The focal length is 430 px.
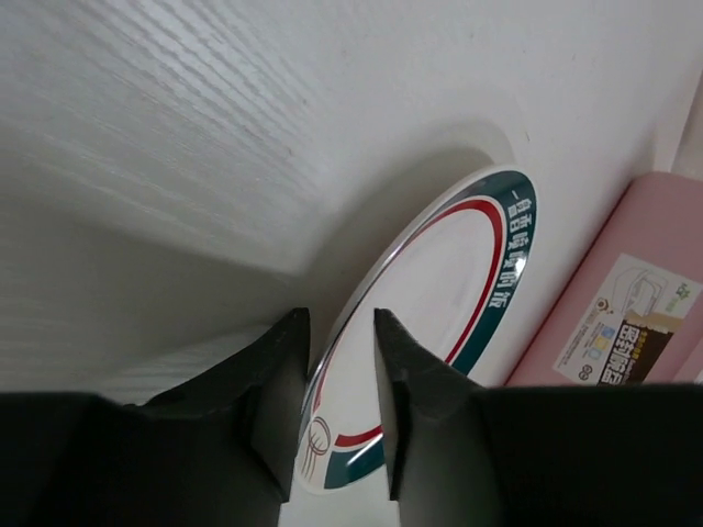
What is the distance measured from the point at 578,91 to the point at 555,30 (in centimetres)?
6.6

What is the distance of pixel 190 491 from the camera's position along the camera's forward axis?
0.054 metres

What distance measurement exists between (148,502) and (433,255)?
15.7cm

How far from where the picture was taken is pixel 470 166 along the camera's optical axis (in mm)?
185

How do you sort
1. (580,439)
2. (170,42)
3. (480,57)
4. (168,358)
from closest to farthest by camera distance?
(580,439), (170,42), (168,358), (480,57)

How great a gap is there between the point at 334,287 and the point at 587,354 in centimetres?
42.1

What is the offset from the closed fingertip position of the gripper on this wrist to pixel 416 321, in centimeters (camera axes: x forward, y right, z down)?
(6.4, 3.7, 0.9)

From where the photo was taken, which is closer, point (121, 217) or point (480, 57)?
point (121, 217)

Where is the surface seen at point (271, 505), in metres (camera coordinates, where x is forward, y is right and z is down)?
(0.088, -0.017, 0.049)

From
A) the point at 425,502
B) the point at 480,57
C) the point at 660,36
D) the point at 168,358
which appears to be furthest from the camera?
the point at 660,36

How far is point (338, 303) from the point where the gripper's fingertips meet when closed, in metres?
0.013

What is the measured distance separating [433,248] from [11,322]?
144 mm

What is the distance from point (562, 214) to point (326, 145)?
27.7 centimetres

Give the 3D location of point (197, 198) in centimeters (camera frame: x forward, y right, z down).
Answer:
(9.7, -3.6, -1.6)

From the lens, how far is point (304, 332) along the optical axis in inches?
5.36

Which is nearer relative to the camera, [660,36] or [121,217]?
[121,217]

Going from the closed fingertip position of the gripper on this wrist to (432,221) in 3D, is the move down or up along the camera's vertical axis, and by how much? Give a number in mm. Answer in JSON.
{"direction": "up", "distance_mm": 35}

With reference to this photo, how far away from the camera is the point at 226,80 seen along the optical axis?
0.089 metres

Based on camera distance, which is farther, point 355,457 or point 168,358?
point 355,457

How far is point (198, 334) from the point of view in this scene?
11.8 cm

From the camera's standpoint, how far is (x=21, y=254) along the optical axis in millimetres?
76

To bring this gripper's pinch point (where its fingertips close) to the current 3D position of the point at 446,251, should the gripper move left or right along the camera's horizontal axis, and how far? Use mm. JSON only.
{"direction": "right", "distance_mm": 48}

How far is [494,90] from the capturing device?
0.558 ft

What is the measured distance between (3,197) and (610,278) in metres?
0.530

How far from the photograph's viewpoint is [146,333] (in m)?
0.105

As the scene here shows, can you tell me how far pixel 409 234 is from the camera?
0.142 meters

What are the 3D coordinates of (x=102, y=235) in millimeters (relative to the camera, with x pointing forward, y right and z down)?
(85, -50, -7)
